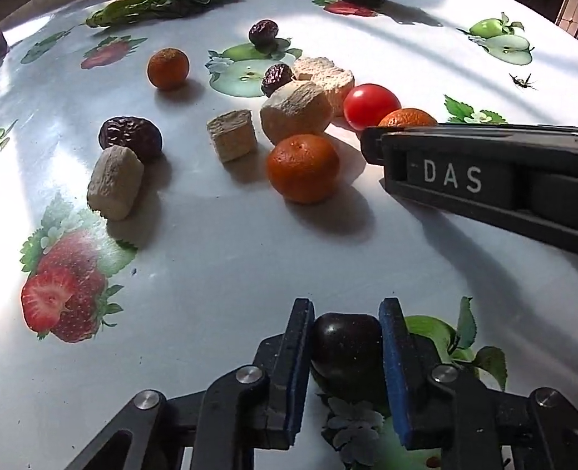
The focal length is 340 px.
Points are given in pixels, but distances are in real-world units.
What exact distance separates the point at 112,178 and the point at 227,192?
0.192ft

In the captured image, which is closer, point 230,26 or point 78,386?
point 78,386

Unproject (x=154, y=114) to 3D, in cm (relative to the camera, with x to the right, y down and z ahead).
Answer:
(-9.3, -7.8, 20.8)

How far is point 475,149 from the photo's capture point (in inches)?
2.47

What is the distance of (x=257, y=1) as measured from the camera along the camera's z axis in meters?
0.332

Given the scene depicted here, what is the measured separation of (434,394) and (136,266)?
5.17 inches

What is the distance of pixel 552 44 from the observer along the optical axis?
23.3 cm

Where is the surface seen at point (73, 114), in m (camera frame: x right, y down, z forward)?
(-0.175, -0.090, 0.220)

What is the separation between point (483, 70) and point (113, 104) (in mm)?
306

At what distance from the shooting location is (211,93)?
0.218 m

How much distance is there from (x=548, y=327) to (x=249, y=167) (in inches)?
6.60

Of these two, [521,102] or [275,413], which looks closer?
[275,413]

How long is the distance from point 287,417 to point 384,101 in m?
0.159

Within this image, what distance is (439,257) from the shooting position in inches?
5.62

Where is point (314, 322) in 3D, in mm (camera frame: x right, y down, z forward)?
(8, 30, 116)

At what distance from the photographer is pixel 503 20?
275 mm

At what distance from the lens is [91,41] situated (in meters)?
0.308

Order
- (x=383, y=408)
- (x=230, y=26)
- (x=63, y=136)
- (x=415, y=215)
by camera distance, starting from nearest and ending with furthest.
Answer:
1. (x=383, y=408)
2. (x=415, y=215)
3. (x=63, y=136)
4. (x=230, y=26)

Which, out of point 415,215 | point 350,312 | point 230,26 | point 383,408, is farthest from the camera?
point 230,26

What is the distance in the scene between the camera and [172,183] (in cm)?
17.3

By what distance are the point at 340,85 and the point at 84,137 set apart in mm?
175

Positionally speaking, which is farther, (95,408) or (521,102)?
(521,102)

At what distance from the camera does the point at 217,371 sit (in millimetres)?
120
